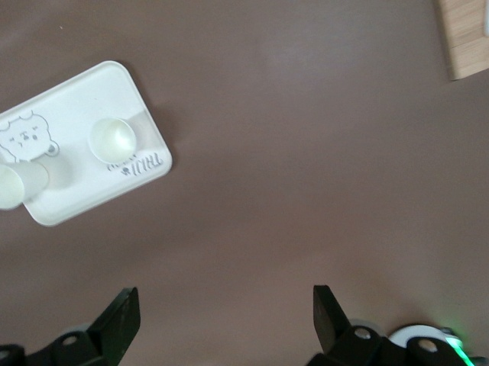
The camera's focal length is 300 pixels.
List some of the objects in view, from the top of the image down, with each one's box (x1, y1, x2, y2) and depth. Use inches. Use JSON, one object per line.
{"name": "light wooden board", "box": [437, 0, 489, 79], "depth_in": 19.2}
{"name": "white tray", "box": [0, 61, 172, 226], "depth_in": 21.5}
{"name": "white cup", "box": [89, 117, 137, 164], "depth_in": 20.8}
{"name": "white cup", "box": [0, 162, 49, 210], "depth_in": 19.7}

